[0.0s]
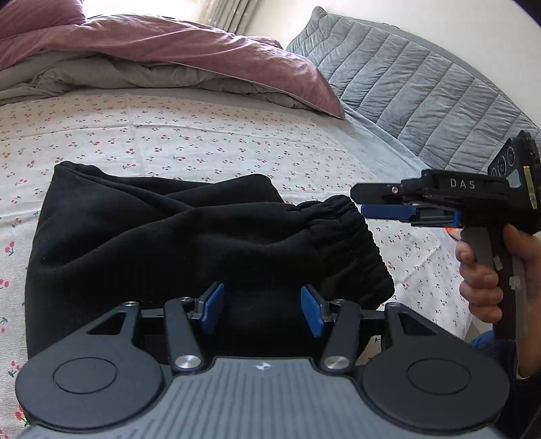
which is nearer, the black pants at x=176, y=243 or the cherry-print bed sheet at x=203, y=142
The black pants.
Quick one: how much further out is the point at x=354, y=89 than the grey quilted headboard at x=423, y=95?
259 mm.
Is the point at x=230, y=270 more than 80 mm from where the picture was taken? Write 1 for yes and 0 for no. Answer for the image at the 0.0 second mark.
1
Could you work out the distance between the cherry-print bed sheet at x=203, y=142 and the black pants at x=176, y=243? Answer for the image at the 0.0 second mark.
277 mm.
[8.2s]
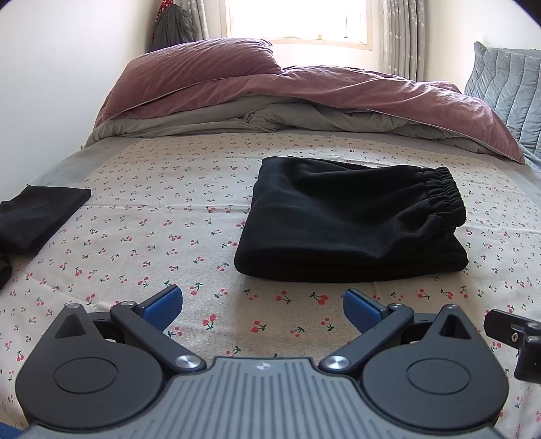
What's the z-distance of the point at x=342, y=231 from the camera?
254 mm.
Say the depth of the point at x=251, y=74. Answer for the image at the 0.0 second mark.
638 mm.
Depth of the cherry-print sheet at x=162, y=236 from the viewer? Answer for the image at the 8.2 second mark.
313 mm.
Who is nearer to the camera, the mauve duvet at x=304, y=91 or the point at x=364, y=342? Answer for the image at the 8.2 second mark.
The point at x=364, y=342.
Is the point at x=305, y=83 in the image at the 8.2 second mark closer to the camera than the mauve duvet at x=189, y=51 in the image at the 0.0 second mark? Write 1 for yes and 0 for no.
0
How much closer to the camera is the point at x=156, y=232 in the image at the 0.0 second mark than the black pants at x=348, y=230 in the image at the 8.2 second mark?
107 mm.
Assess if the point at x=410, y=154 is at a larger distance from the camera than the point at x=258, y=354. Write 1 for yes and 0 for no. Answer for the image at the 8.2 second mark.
1
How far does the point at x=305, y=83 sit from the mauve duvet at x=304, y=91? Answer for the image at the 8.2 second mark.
31 mm.
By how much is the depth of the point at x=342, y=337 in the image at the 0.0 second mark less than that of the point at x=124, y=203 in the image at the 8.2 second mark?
317 mm.
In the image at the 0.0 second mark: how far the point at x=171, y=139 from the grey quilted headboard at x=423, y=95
1080 mm.
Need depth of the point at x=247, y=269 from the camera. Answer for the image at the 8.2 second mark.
238 mm.
